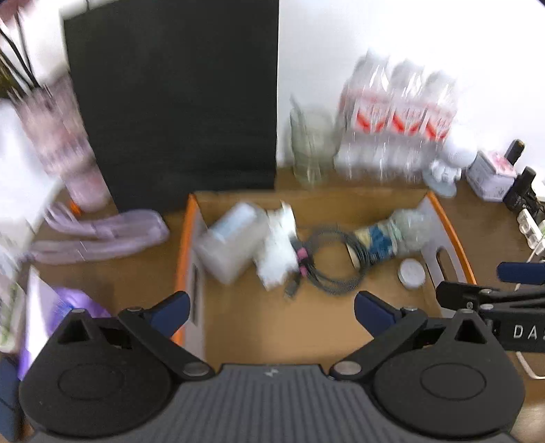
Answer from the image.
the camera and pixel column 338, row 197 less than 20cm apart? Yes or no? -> No
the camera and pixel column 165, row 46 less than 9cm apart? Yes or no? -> No
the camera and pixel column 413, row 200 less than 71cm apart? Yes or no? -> Yes
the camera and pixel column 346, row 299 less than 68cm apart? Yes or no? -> Yes
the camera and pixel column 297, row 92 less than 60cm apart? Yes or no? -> Yes
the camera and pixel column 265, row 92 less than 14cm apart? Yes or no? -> No
